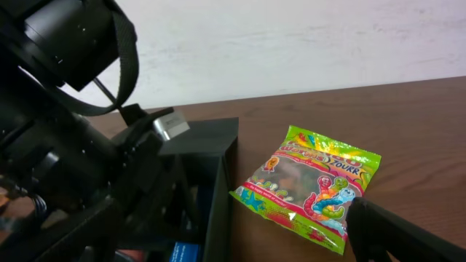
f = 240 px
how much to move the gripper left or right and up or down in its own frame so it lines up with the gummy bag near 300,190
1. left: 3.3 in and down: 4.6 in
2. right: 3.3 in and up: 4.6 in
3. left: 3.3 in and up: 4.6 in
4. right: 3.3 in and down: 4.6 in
4
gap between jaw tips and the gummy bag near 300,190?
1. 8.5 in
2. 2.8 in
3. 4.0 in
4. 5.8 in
1
